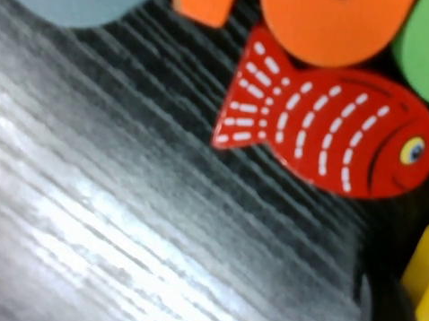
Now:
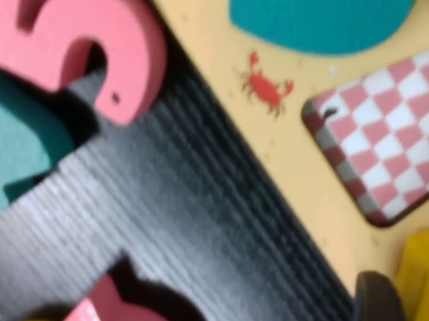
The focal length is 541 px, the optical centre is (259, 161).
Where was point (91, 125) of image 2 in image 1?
out of view
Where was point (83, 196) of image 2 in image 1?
out of view
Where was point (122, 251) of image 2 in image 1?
out of view
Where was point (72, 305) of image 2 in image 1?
out of view
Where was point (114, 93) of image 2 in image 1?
out of view
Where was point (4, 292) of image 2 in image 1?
out of view
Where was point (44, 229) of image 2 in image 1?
out of view
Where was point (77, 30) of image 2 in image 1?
out of view
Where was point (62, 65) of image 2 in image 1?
out of view
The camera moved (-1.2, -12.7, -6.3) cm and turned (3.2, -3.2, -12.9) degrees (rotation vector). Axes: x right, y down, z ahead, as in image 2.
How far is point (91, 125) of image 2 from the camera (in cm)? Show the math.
In image 1: out of view, so can't triangulate
Depth: about 13.0 cm
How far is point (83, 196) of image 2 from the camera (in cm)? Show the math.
In image 1: out of view, so can't triangulate
Depth: about 13.7 cm
